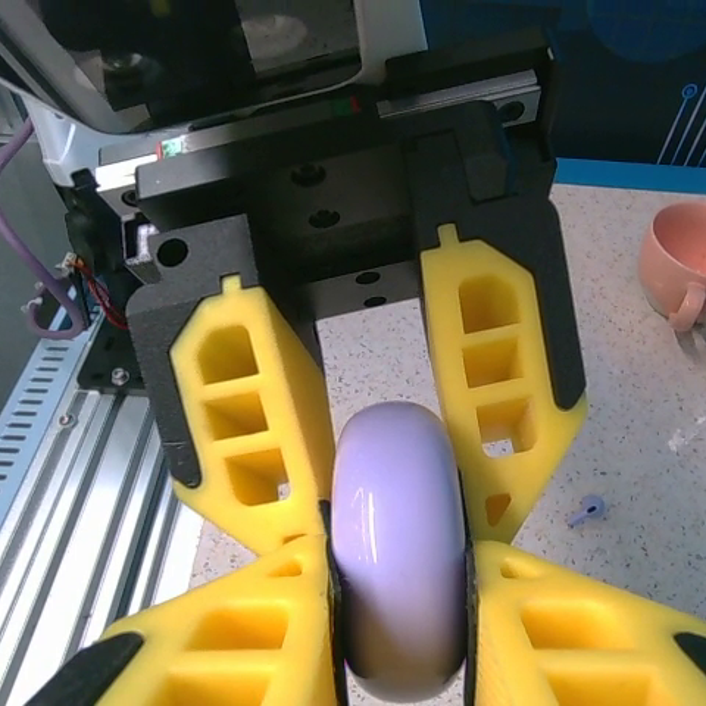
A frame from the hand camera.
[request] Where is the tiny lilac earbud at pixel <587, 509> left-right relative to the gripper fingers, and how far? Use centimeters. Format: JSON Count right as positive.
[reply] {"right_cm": 14}
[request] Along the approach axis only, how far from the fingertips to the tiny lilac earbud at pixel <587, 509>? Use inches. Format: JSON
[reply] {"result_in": 10}
